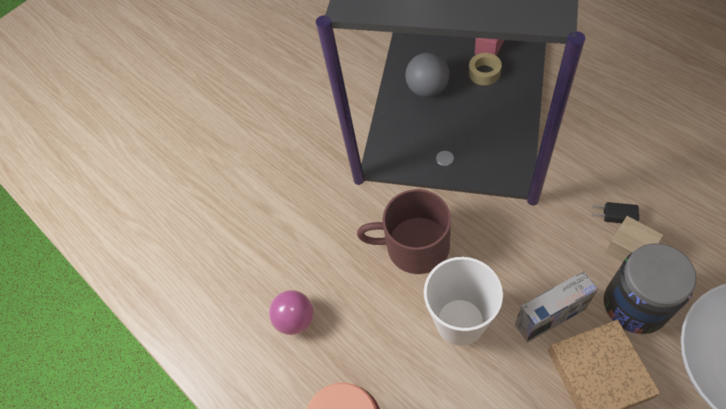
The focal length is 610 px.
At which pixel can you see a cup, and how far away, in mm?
(463, 299), 784 mm

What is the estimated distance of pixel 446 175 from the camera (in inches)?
34.44

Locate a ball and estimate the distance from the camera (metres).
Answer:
(291, 312), 0.752 metres

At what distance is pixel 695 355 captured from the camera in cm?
71.3

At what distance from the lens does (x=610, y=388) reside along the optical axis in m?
0.690

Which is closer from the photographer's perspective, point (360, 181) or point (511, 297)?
point (511, 297)

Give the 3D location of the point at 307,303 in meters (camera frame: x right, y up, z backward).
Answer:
(-0.070, -0.125, -0.767)

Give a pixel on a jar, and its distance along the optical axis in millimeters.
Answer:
[650,288], 664 millimeters

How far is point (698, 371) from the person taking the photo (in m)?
0.705

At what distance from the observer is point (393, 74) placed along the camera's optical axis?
3.209 ft

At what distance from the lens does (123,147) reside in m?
0.979

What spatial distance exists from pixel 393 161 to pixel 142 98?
0.453 metres

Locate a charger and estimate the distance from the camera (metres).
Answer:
(617, 212), 0.809 metres

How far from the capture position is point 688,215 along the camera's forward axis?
0.814 meters

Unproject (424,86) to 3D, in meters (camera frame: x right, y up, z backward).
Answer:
(0.091, 0.175, -0.902)

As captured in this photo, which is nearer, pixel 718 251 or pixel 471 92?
pixel 718 251

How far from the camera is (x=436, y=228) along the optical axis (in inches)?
33.14

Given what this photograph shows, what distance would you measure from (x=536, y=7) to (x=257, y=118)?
0.511 meters

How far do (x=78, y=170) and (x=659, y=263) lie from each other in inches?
33.24

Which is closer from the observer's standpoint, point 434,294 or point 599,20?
point 434,294

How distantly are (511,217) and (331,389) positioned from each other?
365 millimetres
